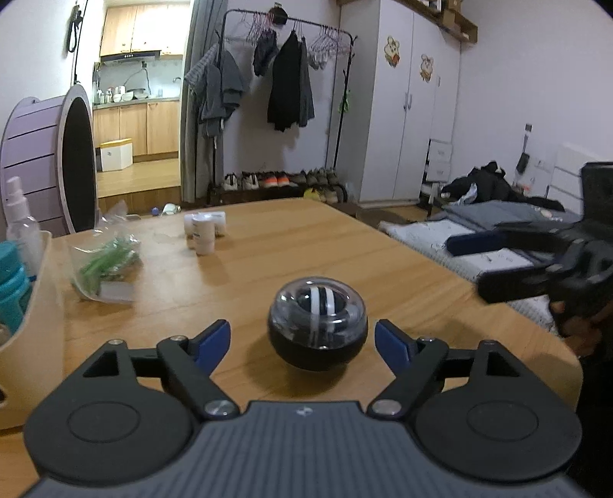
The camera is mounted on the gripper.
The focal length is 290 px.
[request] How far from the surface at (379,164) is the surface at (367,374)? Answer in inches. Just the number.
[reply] 86.0
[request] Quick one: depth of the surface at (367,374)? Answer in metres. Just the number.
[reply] 0.200
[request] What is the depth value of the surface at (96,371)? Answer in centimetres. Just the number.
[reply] 6.8
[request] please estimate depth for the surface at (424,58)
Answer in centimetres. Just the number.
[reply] 186.3
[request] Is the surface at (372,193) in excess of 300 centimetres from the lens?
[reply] No.
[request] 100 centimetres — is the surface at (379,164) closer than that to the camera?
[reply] No.
